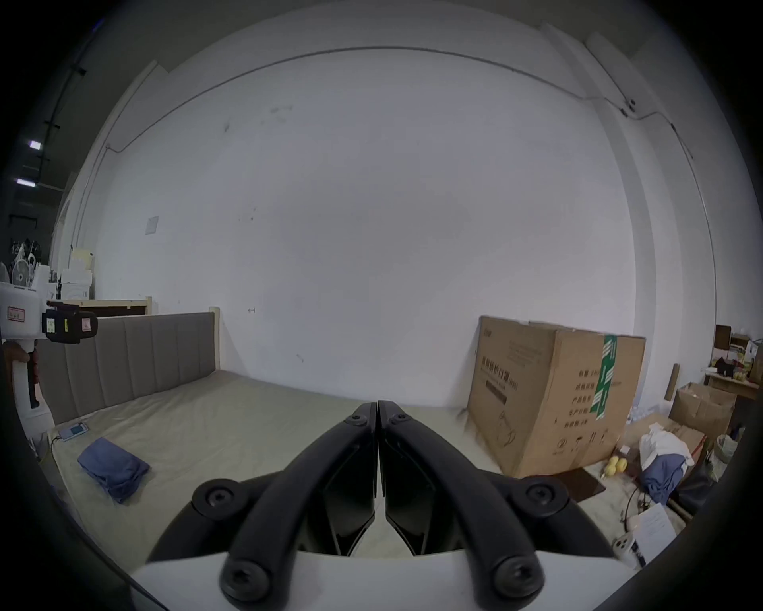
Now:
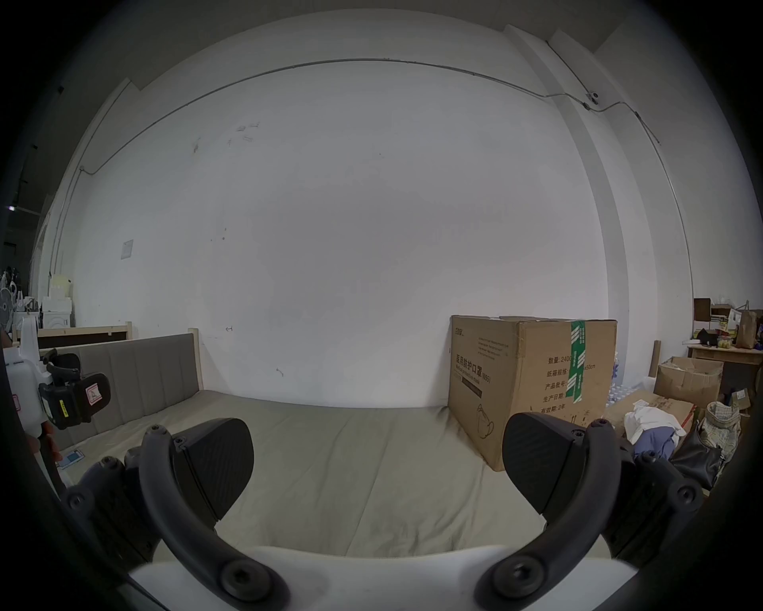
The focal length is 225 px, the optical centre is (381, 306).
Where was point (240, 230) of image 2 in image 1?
[269, 211]
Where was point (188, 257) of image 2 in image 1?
[213, 236]
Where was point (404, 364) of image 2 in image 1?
[427, 362]
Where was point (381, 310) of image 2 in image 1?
[409, 304]
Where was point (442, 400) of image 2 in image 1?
[463, 402]
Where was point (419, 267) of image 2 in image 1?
[452, 262]
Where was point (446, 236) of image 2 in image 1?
[481, 234]
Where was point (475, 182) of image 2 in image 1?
[513, 181]
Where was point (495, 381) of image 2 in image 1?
[523, 388]
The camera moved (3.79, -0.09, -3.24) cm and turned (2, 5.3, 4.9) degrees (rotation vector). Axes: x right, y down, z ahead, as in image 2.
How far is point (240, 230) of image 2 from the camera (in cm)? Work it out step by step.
Same point in image 1: (269, 211)
Lens distortion: too large to triangulate
Estimated depth ≈ 112.7 cm
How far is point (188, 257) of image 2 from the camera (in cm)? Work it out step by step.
Same point in image 1: (213, 236)
Lens distortion: too large to triangulate
Estimated depth ≈ 110.7 cm
